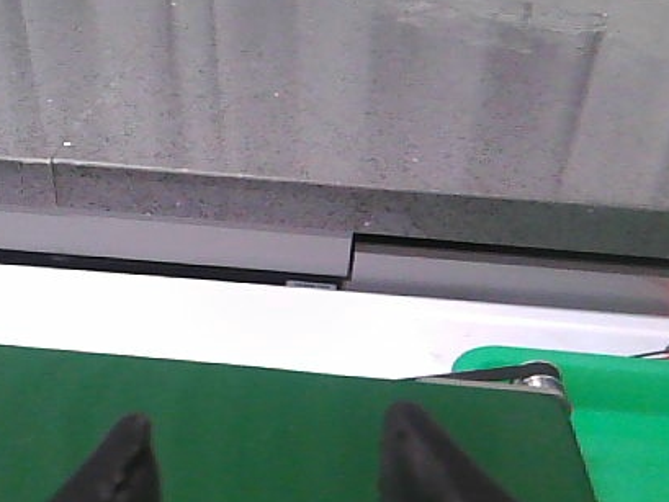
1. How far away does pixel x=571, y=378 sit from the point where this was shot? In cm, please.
52.6 centimeters
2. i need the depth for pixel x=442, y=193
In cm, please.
57.3 centimeters
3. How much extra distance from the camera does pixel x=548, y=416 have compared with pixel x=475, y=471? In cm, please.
32.9 centimeters
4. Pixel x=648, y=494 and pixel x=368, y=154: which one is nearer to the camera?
pixel x=648, y=494
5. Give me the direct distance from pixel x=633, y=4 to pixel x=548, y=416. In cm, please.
80.3 centimeters
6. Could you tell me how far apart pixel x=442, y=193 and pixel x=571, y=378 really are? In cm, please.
14.9 centimeters
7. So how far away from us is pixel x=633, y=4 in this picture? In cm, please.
106.8 centimeters
